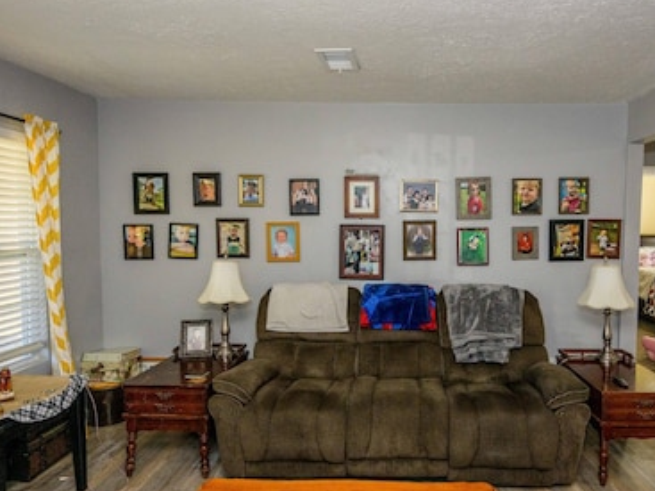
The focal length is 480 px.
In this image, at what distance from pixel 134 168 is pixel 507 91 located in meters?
2.88

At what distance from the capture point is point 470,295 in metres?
3.24

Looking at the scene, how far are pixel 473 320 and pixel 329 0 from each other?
7.05 feet

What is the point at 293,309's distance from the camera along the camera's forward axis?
136 inches

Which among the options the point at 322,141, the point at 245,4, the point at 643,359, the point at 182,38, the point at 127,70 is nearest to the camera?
the point at 245,4

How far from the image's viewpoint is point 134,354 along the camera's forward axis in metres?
3.89

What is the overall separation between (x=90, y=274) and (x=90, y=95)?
135 cm

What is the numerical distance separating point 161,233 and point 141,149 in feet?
2.19

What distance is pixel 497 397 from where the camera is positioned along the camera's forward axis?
106 inches

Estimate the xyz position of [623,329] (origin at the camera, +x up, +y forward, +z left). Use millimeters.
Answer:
(-657, 3457, -2326)

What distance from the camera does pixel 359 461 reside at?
2.66 metres

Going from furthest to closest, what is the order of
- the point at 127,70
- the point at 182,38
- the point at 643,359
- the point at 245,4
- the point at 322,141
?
the point at 643,359
the point at 322,141
the point at 127,70
the point at 182,38
the point at 245,4

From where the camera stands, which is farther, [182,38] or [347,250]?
[347,250]

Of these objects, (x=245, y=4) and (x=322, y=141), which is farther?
(x=322, y=141)

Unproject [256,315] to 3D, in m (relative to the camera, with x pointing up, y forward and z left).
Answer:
(-0.55, 3.82, 0.53)

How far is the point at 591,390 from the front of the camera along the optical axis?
2.64 metres

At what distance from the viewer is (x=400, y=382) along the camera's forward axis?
302 centimetres

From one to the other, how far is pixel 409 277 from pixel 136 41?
2346 millimetres

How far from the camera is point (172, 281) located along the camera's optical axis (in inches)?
156

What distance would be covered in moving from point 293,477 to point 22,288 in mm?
2132

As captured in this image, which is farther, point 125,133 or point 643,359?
point 643,359

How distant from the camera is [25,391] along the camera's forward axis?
2.58m

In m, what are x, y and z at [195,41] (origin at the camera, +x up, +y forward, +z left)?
(1.07, 2.64, 0.67)
